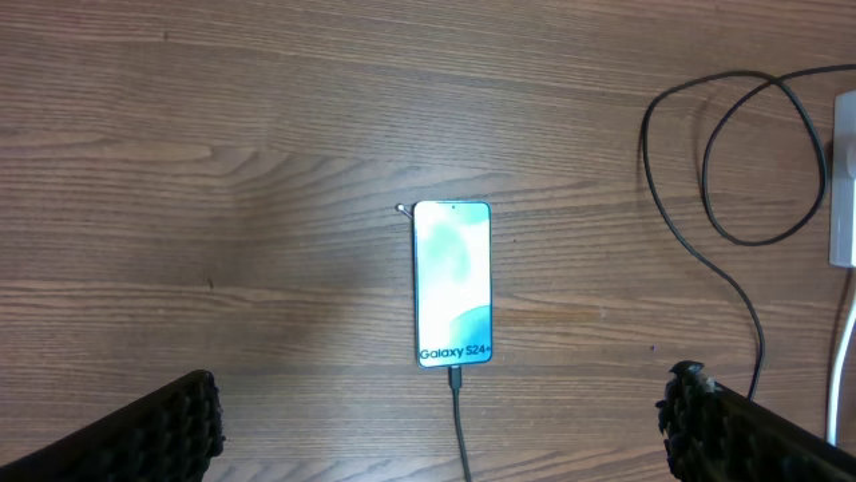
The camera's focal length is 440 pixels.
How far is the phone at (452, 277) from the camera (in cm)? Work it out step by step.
Real size ≈ 15.6 cm
Opposite edges: (451, 200), (454, 364)
Apparent size = √((454 − 451)² + (364 − 200)²) = 164 px
Depth = focal length × real size / apparent size = 440 × 15.6 / 164 = 41.9 cm
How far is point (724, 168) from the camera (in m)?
0.48
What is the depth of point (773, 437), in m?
0.07
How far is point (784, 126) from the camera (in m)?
0.50
